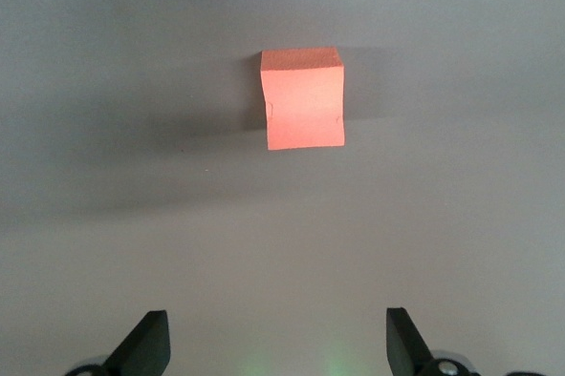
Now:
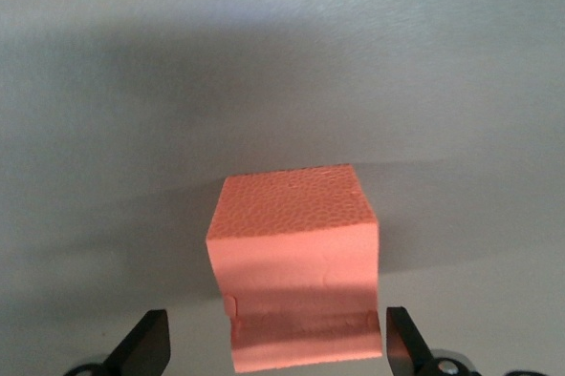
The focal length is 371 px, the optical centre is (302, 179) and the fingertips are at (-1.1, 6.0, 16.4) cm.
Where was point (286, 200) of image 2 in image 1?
[298, 59]
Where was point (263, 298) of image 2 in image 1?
[286, 105]
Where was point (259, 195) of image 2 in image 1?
[284, 57]
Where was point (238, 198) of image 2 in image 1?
[272, 58]
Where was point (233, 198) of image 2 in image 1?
[269, 58]
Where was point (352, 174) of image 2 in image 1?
[335, 50]
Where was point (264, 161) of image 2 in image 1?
[285, 42]
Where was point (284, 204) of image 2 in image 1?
[297, 60]
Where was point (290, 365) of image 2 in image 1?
[296, 147]
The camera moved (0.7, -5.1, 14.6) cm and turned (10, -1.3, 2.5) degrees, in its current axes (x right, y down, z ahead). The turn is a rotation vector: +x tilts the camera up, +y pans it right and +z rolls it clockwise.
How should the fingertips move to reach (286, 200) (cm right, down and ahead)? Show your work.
Match in image 1: (298, 59)
Lens distortion: small
Corrected for the turn = (298, 59) rotated by (-10, 1.3, -2.5) degrees = (303, 127)
Parallax in y = 127 - 200 = -73 px
Pixels from centre = 127 - 179 = -52 px
Depth = (focal length * move down - pixels from centre * move ahead) / parallax = (371 * (-5.1) - (-52) * 14.6) / (-73) = (-1892.1 - (-759.2)) / (-73) = -1132.9 / (-73) = 15.5 cm
Right of the camera = (x - centre x) * depth / focal length = (286 - 302) * 15.5 / 371 = -0.7 cm
Down from the camera = (y - centre y) * depth / focal length = (200 - 179) * 15.5 / 371 = 0.9 cm
Offset = (right, down, depth) - fingertips = (-0.7, 0.9, 15.5) - (-1.1, 6.0, 16.4) = (0.4, -5.1, -0.9) cm
Would closing now pinch that exact spot? no
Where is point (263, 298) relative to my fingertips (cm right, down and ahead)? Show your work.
Match in image 1: (286, 105)
Lens distortion: small
Corrected for the turn = (286, 105) rotated by (-10, 1.3, -2.5) degrees = (293, 171)
Parallax in y = 171 - 298 = -127 px
Pixels from centre = 171 - 179 = -8 px
Depth = (focal length * move down - pixels from centre * move ahead) / parallax = (371 * (-5.1) - (-8) * 14.6) / (-127) = (-1892.1 - (-116.8)) / (-127) = -1775.3 / (-127) = 14.0 cm
Right of the camera = (x - centre x) * depth / focal length = (263 - 302) * 14.0 / 371 = -1.5 cm
Down from the camera = (y - centre y) * depth / focal length = (298 - 179) * 14.0 / 371 = 4.5 cm
Offset = (right, down, depth) - fingertips = (-1.5, 4.5, 14.0) - (-1.1, 6.0, 16.4) = (-0.4, -1.5, -2.4) cm
Would closing now pinch that exact spot? maybe
